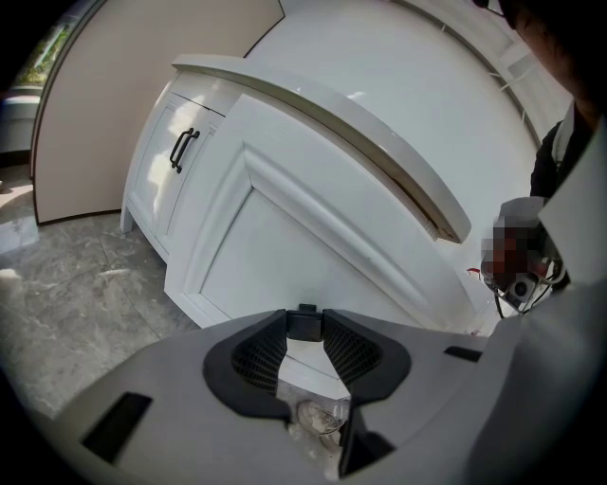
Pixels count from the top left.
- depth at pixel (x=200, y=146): 27.9 cm
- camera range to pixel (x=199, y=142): 27.6 cm
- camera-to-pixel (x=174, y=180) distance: 30.8 cm
